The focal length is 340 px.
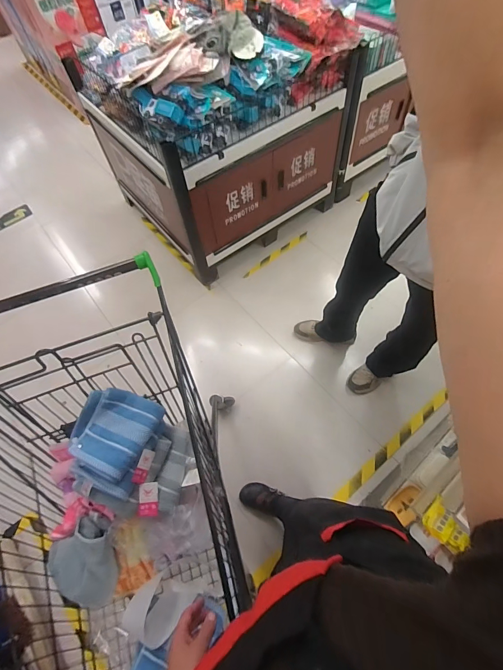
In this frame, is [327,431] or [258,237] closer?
[327,431]

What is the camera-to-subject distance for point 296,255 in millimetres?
1942

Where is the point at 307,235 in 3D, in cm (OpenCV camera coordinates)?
(33.3, -59.0, 201.4)

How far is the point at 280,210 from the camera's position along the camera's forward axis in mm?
1784

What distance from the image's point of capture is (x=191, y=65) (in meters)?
1.159

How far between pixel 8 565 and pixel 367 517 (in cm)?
126.6

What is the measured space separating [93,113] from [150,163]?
1.754ft

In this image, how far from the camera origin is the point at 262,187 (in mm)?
1616

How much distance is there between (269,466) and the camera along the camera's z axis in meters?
1.396

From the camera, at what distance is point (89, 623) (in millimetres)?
796

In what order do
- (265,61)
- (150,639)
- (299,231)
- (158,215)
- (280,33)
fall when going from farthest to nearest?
(299,231) > (158,215) > (280,33) > (265,61) > (150,639)

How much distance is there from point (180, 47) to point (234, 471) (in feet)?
5.209

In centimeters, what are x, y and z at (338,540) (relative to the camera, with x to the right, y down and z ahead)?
(12.7, 29.8, 49.1)

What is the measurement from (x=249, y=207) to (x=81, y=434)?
1271mm

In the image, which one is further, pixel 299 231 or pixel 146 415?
pixel 299 231

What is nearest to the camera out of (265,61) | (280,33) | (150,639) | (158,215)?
(150,639)

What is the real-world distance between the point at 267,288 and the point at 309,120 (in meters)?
0.834

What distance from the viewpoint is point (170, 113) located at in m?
1.197

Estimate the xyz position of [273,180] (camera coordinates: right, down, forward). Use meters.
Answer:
(0.104, -0.744, 1.626)

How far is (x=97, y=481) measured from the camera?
738 mm

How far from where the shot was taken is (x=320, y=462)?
4.552 ft

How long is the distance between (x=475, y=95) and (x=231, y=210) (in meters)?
1.515

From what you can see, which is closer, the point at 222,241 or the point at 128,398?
the point at 128,398
